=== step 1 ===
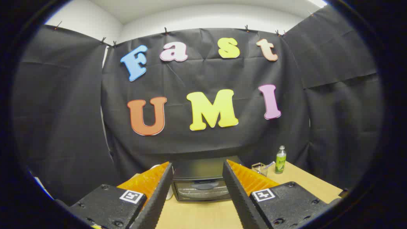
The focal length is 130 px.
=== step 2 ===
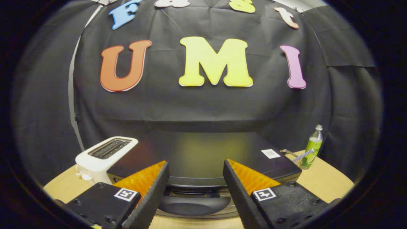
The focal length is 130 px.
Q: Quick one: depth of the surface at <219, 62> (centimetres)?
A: 55.6
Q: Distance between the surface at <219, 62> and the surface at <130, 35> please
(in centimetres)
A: 53.2
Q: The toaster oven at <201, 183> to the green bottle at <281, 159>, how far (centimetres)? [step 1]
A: 46.5
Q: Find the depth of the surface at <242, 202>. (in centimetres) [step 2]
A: 7.2
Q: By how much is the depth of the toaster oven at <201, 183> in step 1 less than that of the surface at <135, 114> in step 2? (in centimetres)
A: 13.1
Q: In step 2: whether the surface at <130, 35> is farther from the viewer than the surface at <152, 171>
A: Yes.
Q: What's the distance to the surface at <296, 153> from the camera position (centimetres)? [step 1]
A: 89.5
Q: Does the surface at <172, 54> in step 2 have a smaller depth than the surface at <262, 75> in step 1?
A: Yes.
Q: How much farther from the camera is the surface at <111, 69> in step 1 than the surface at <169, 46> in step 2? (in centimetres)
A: 34.2
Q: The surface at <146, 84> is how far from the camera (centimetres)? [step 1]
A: 89.6
